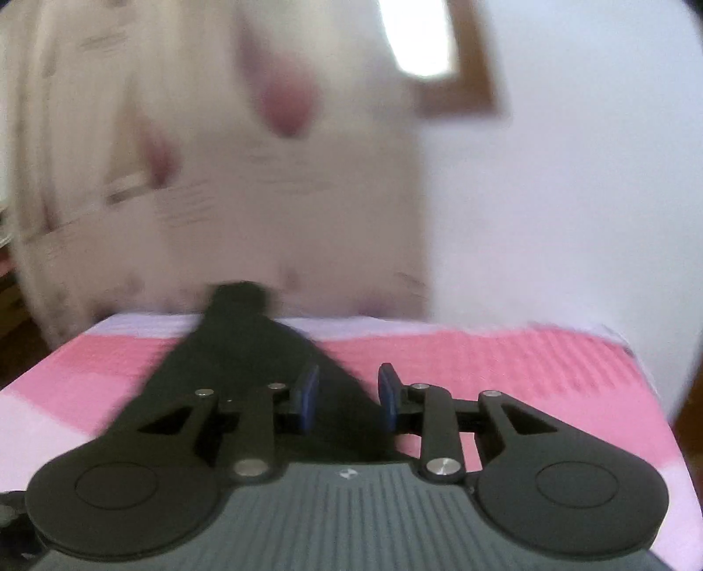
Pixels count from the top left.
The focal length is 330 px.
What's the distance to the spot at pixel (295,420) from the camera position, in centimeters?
I'd say 8.8 cm.
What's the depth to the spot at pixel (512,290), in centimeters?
Its depth is about 50.2 cm.
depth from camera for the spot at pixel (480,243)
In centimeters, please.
About 49.1 cm.
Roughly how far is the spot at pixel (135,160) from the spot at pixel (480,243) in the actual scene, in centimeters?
approx 73.2 cm
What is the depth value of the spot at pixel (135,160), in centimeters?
The depth is 56.9 cm.
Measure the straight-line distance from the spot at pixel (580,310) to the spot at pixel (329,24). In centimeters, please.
My estimate is 62.4 cm.
